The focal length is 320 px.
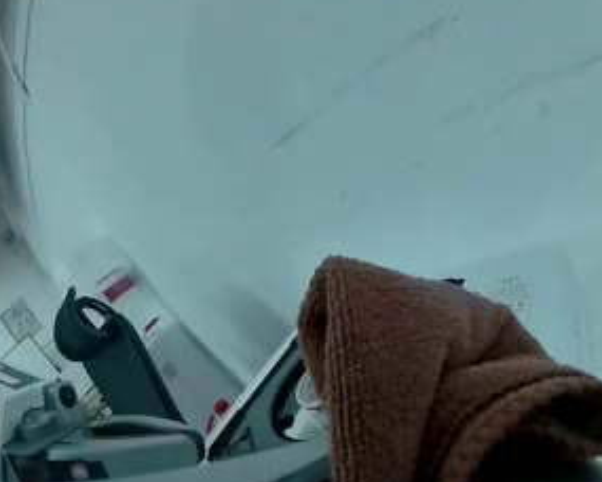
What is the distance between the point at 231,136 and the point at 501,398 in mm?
641

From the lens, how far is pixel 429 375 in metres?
0.065

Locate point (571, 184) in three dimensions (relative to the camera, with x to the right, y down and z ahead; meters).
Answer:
(0.315, -0.078, 0.289)

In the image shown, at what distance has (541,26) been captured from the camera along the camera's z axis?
0.241 metres

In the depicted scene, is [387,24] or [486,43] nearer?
[486,43]

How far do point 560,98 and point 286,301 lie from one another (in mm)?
706

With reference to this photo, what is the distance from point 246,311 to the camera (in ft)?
3.199

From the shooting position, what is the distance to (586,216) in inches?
11.41

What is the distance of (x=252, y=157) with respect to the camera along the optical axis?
0.618 m

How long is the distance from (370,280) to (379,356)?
0.065 feet

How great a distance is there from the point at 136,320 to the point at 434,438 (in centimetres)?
150.1

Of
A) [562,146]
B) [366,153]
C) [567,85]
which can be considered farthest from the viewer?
[366,153]

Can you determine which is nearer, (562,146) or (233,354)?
(562,146)

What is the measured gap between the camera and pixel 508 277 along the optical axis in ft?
0.707

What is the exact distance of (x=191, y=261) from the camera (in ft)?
3.326

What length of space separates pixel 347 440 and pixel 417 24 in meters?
0.421

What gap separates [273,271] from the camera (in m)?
0.772

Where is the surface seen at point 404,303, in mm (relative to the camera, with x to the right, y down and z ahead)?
(25, 16, 76)

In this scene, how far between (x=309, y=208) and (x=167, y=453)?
458mm

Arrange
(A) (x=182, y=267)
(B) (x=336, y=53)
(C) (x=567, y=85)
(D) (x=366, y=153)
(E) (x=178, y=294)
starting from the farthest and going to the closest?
(E) (x=178, y=294), (A) (x=182, y=267), (D) (x=366, y=153), (B) (x=336, y=53), (C) (x=567, y=85)

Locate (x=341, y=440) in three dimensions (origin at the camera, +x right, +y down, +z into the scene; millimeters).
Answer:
(6, 42, 60)

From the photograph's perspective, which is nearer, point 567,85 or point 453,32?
point 567,85

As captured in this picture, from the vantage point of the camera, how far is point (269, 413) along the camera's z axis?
11.22 inches
